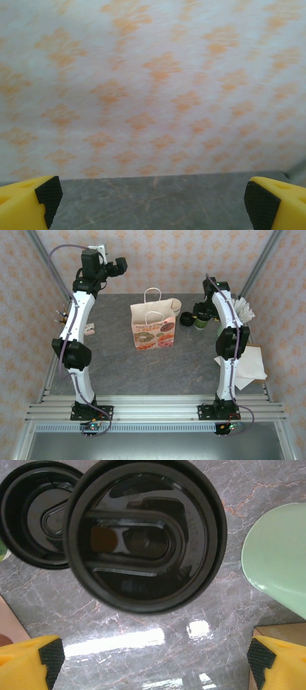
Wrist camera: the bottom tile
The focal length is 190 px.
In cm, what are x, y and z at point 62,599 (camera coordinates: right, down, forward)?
(-11.3, 3.3, 22.9)

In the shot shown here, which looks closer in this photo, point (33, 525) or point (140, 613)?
point (140, 613)

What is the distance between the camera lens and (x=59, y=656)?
90 mm

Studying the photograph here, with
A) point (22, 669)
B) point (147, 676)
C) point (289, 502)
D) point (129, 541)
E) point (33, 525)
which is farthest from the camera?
point (147, 676)

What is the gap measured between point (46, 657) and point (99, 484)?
79mm

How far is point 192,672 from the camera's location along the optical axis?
0.262 m

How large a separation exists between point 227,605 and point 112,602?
179 mm

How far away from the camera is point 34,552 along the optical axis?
6.44 inches

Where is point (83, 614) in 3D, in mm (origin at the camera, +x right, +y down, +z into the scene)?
(-90, 51, 234)

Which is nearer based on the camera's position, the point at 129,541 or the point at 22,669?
the point at 22,669

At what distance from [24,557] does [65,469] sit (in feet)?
0.270

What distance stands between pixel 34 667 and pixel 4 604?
206mm

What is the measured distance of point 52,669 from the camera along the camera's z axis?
8.6 centimetres

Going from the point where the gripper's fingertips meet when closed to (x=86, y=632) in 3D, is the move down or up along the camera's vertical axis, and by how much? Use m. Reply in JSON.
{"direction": "down", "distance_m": 0.041}

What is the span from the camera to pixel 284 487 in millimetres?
196

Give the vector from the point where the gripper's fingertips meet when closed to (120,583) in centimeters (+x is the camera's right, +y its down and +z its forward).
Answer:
(-1.8, -3.0, 0.2)

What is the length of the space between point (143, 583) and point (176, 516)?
36 millimetres

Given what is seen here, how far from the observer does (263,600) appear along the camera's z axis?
0.762ft

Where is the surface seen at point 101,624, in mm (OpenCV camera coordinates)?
(-68, 65, 238)

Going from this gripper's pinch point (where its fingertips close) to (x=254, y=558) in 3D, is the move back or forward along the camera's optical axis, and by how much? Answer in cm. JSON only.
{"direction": "forward", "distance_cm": 9.9}

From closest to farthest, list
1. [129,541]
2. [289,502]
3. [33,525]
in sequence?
[129,541] → [33,525] → [289,502]

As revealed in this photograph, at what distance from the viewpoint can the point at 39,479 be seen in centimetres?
15.9

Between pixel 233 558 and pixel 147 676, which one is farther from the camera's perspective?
pixel 147 676

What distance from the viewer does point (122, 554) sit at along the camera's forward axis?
9.3cm

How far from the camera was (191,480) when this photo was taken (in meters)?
0.088

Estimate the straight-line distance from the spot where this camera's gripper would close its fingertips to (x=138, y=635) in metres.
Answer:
0.159
